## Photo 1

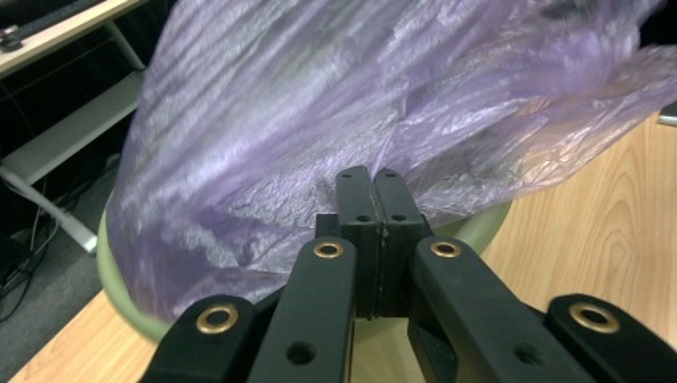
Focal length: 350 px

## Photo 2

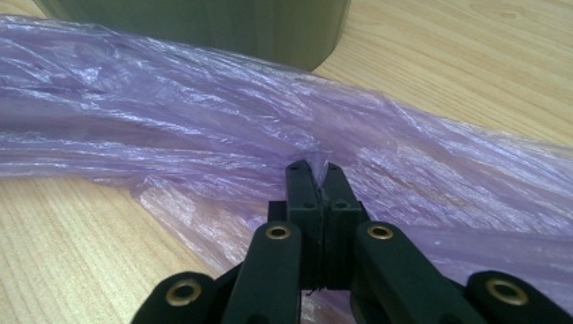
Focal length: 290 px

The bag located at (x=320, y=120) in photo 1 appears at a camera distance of 15.7 centimetres.
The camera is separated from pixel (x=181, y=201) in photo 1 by 15.5 centimetres.
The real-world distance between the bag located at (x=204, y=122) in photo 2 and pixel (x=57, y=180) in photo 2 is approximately 5.3 centimetres.
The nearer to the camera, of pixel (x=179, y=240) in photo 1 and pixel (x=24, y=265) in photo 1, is pixel (x=179, y=240) in photo 1.
